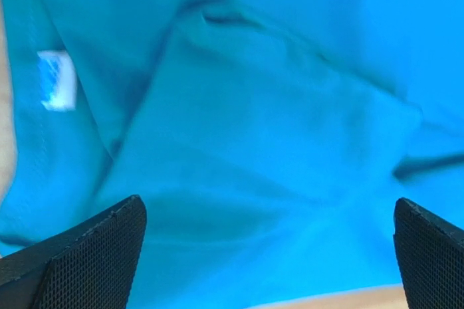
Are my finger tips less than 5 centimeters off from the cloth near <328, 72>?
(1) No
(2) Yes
1
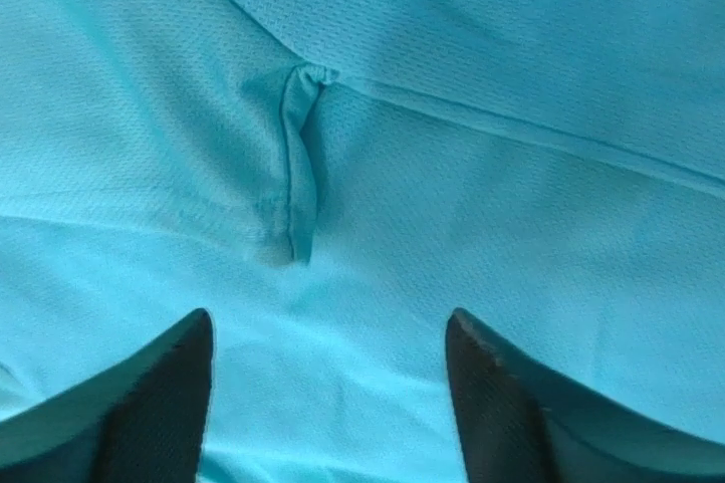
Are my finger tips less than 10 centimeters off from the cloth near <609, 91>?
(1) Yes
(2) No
1
